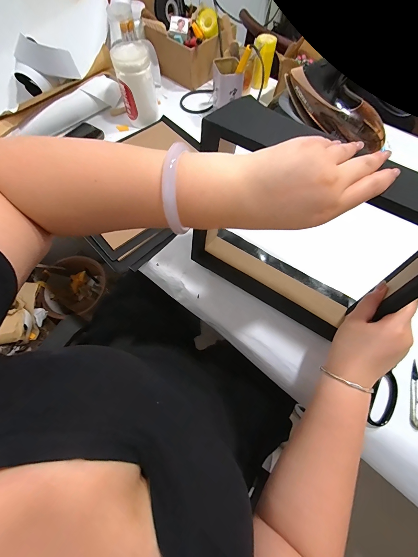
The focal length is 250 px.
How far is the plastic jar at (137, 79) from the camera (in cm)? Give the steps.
Edges: (125, 43), (148, 125)
Physical span ≈ 20.3 cm
Apparent span = √((148 - 125)² + (125 - 43)²) = 85 px
Distance from the camera = focal length × physical span / apparent span = 250 × 20.3 / 85 = 59.7 cm
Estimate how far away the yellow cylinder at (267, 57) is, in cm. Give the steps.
Edges: (267, 33), (256, 89)
Physical span ≈ 15.5 cm
Apparent span = √((267 - 256)² + (89 - 33)²) = 57 px
Distance from the camera = focal length × physical span / apparent span = 250 × 15.5 / 57 = 68.0 cm
